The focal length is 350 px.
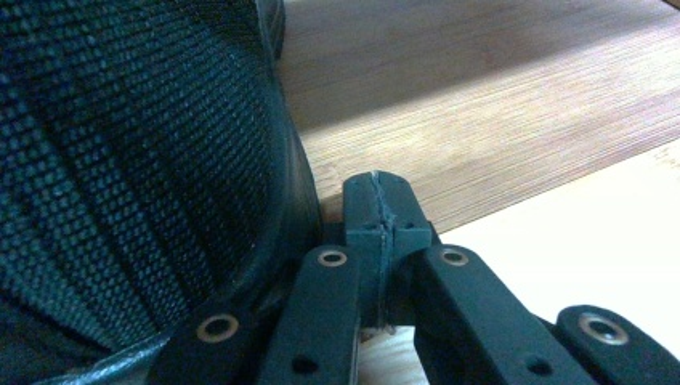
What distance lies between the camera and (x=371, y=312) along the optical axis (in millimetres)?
79

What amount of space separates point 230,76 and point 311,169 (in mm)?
66

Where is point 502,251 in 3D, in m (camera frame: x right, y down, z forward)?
(0.053, 0.019, 0.113)

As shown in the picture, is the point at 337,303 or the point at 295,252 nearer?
the point at 337,303

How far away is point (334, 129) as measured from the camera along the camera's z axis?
14.1cm

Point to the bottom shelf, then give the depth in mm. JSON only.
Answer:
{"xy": [483, 105], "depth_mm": 146}

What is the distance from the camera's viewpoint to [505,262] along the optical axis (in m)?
0.111

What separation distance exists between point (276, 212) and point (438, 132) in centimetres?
8.7

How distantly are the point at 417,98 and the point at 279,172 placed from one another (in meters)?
0.092

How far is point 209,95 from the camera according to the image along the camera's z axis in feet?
0.200

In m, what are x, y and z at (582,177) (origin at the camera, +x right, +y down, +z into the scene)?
(0.089, -0.006, 0.126)

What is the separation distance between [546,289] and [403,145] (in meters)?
0.069

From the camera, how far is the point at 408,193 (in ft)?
0.282

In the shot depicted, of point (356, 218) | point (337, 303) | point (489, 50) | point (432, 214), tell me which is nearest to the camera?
point (337, 303)

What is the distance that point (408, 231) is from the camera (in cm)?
7.2

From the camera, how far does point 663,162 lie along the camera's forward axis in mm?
126

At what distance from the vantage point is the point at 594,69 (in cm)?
15.6

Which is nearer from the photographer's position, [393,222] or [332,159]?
[393,222]

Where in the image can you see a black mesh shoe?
(137,178)
